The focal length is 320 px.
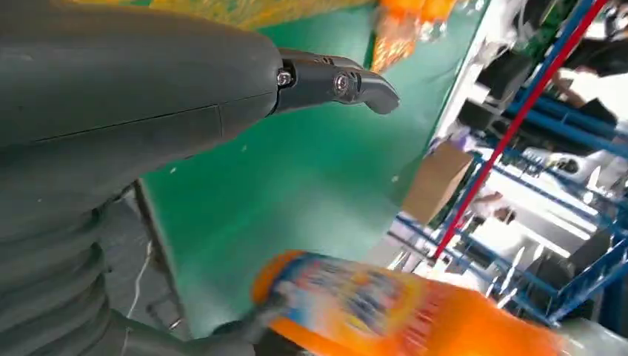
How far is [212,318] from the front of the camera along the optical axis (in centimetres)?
52.5

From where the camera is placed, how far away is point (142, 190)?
0.298 meters

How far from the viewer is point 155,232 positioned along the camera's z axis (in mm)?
337

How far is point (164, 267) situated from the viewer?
0.378m

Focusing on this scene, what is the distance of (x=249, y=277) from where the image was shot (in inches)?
21.74

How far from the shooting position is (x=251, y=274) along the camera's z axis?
549 millimetres

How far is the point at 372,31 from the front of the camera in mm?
432

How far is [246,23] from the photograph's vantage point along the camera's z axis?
28.1 cm
